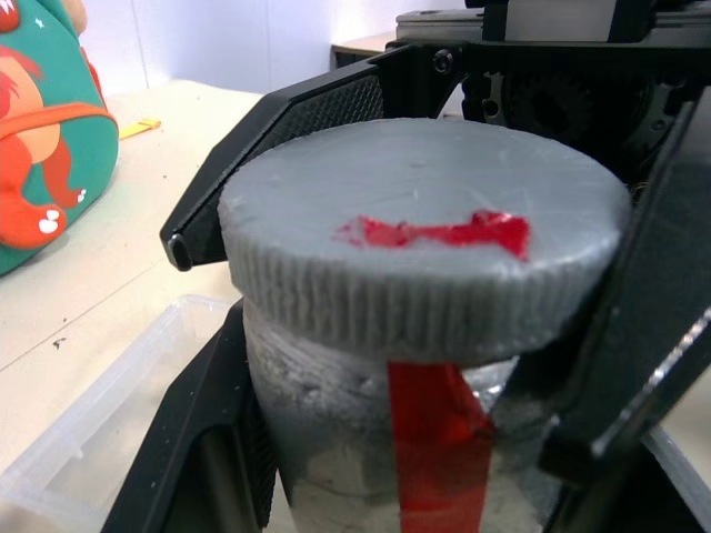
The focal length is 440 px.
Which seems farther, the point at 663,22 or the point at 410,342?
the point at 663,22

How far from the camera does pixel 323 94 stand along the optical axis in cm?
8.2

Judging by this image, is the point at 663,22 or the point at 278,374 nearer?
the point at 278,374

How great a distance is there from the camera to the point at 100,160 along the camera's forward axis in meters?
0.39

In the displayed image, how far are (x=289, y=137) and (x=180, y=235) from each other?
0.03 meters

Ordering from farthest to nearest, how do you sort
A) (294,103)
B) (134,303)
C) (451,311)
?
(134,303) → (294,103) → (451,311)

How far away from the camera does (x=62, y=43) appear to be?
0.38 metres

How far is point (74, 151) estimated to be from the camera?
358 millimetres

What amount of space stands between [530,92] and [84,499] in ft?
0.69

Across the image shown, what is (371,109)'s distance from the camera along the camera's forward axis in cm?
10.0

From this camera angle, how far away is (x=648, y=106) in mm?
85

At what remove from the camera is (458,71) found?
10.1 cm

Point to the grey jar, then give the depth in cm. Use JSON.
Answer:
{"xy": [378, 434], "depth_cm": 5.7}

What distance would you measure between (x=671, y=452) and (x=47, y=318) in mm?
318

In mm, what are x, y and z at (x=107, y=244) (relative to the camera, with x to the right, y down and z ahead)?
(-194, -18, 346)

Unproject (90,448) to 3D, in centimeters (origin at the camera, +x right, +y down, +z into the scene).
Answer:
(-11.7, 8.1, 19.5)

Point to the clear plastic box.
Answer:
(101, 426)

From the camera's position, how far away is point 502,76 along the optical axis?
9.8 cm

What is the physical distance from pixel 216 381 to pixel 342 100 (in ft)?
0.19
